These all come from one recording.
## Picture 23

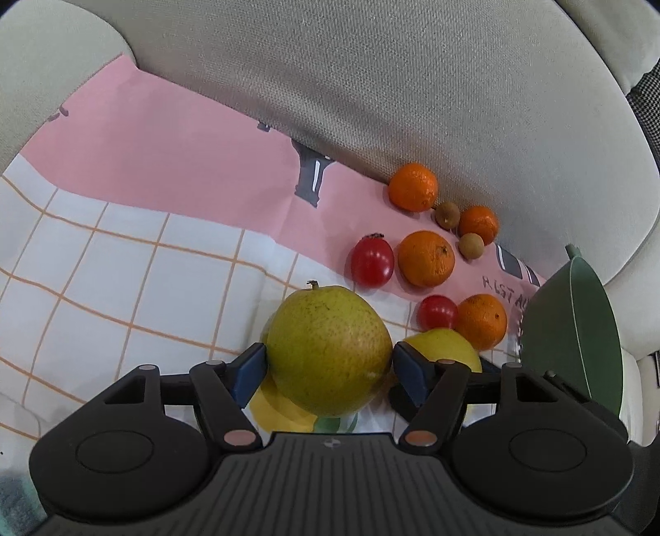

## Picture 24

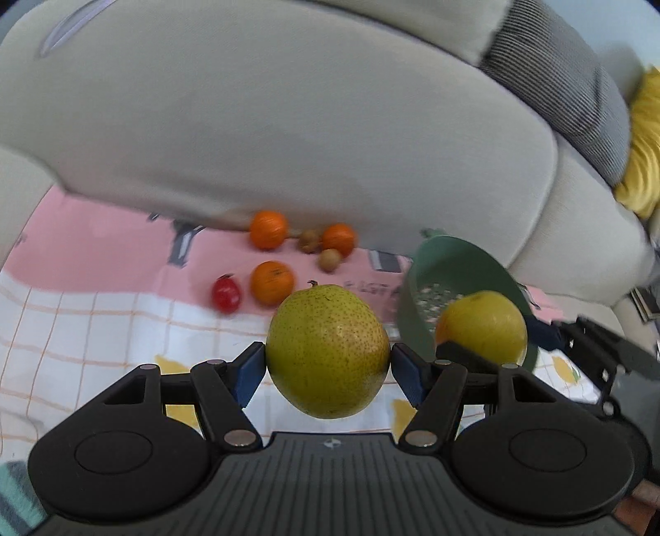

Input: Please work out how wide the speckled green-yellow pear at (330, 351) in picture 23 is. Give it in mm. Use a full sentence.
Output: To grasp the speckled green-yellow pear at (330, 351) in picture 23, the gripper must open about 55 mm.
